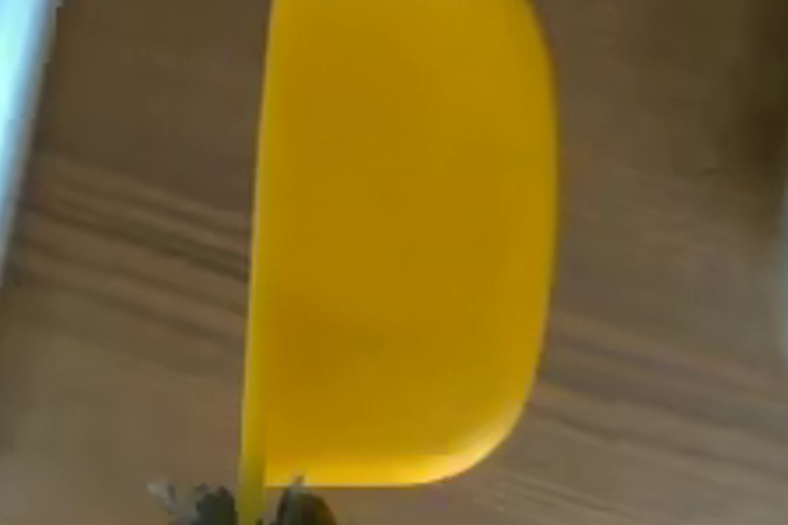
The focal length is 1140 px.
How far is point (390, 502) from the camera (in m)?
0.305
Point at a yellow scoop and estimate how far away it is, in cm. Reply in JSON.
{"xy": [401, 260], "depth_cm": 10.3}
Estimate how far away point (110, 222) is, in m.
0.329
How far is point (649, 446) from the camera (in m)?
0.291
